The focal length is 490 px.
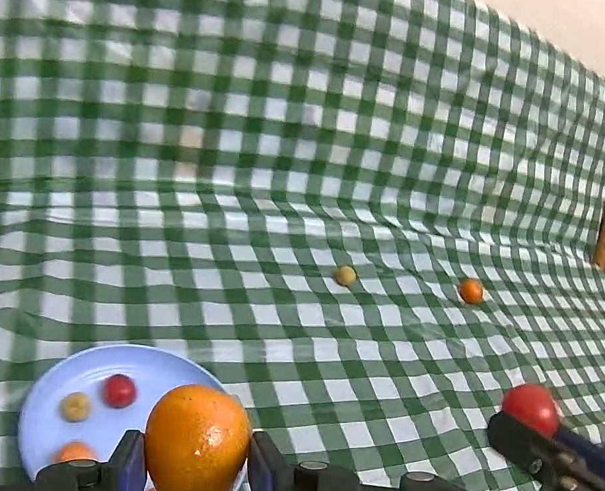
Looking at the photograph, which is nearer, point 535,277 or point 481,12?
point 481,12

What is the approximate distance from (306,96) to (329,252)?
0.242m

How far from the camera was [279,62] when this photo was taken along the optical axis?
69.6cm

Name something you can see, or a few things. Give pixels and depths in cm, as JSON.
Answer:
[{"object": "small red fruit", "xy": [120, 391], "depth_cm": 39.6}, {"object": "green-and-white checked cloth", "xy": [279, 146], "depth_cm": 75.9}, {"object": "small yellow fruit", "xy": [345, 275], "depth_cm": 66.9}, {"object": "light blue plate", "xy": [55, 398], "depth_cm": 37.4}, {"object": "large orange", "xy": [197, 445], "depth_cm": 12.2}, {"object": "small orange fruit", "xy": [470, 291], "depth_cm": 74.5}]

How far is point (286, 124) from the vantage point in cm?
74.5

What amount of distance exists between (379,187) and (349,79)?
0.656 feet

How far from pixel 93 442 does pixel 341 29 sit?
656mm

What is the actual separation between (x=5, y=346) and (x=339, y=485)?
421 mm

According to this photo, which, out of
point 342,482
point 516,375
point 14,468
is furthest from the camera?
point 516,375

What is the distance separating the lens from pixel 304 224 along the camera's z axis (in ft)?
2.430

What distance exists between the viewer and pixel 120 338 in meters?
0.475

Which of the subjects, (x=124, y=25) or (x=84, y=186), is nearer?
(x=124, y=25)

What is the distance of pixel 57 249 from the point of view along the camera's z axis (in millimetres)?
535

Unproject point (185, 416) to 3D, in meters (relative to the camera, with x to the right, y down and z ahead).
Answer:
(-0.032, 0.048, 0.128)

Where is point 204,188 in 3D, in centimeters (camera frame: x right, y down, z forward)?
(-14.7, -8.9, 73.9)

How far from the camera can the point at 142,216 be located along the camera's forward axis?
25.18 inches

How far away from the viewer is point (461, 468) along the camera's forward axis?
1.562ft

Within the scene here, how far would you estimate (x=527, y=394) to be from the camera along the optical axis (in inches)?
8.28
